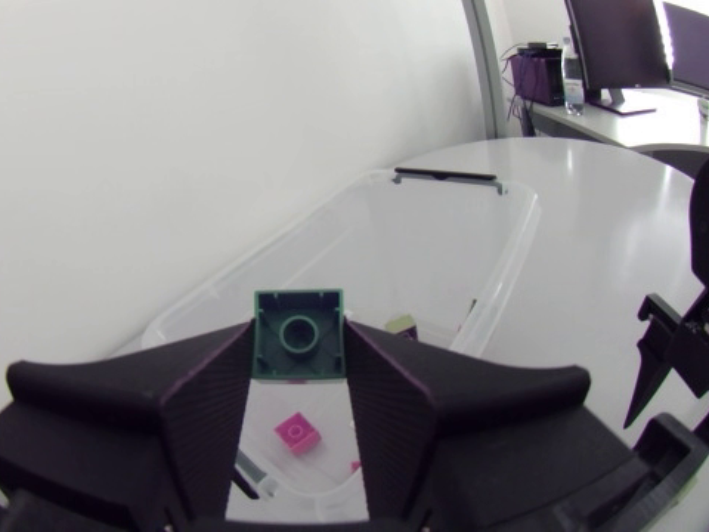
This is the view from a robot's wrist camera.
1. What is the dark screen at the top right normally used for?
Displaying a computer's output
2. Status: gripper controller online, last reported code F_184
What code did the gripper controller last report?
The gripper controller last reported code F_184.
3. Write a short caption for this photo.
A robot gripper holds a small toy block above a plastic bin on a white table.
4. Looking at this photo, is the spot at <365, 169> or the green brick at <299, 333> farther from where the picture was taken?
the spot at <365, 169>
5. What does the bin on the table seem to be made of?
It seems to be made of clear or translucent plastic.
